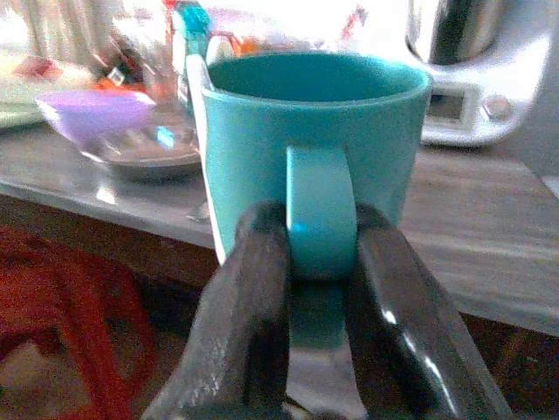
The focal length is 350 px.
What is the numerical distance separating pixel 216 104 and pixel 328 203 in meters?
0.04

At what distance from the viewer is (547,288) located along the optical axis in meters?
0.22

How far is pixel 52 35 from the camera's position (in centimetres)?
115.3

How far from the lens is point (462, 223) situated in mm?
303

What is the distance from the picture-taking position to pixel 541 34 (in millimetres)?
539

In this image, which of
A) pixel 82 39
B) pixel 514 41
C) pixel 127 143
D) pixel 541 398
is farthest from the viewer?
pixel 82 39

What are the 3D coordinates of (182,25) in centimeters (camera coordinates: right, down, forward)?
(-18.4, -34.5, 67.8)

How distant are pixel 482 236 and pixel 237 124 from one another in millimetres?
262

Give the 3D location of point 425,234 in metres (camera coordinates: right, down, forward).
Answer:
(0.118, 0.024, 0.282)

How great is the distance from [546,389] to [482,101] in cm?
43.0

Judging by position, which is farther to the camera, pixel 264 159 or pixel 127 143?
pixel 127 143

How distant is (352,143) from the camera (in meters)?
0.09

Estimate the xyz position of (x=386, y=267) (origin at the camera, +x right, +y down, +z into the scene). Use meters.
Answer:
(0.020, 0.011, 0.064)

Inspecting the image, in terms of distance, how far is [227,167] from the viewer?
0.10m

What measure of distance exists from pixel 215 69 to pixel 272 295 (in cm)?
10.2

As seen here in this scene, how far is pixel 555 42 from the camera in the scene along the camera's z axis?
1.768 feet

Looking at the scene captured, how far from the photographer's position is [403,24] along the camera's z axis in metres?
0.62

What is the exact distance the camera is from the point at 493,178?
425 millimetres

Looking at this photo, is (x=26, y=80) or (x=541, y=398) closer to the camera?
(x=541, y=398)

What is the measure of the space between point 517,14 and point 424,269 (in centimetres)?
68.9

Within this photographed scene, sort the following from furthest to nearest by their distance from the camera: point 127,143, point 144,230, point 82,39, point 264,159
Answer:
point 82,39
point 127,143
point 144,230
point 264,159

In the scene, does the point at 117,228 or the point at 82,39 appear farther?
the point at 82,39
